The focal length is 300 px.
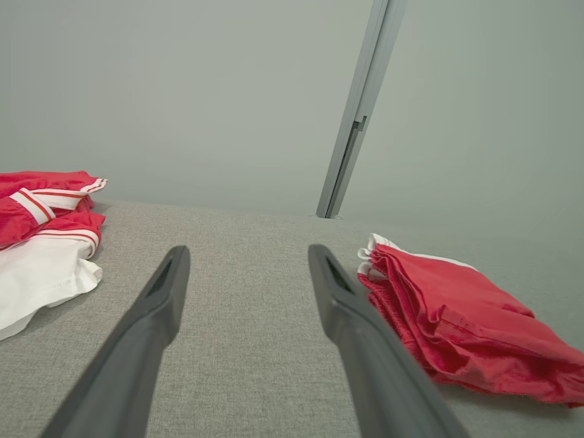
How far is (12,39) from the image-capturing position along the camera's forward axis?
20.16 inches

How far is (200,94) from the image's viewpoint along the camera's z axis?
634 mm

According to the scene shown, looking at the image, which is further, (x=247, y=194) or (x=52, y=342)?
(x=247, y=194)

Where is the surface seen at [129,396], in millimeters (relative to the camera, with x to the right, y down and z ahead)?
(-33, 36, 56)

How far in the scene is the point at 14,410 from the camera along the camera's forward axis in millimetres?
150

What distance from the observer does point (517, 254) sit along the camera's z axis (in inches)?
20.39

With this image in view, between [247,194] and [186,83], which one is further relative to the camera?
[247,194]

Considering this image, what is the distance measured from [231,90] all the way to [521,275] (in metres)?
0.60

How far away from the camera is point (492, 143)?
821 millimetres

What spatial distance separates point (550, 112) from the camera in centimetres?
81.0

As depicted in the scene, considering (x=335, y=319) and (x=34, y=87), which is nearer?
(x=335, y=319)

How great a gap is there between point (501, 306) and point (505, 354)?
0.202ft

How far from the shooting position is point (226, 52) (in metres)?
0.61

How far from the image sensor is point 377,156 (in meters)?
0.78

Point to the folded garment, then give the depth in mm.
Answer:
(462, 323), 223 mm

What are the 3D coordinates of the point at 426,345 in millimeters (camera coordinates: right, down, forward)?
(97, 93, 225)

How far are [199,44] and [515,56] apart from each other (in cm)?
70.1

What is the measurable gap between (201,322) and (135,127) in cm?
56.2
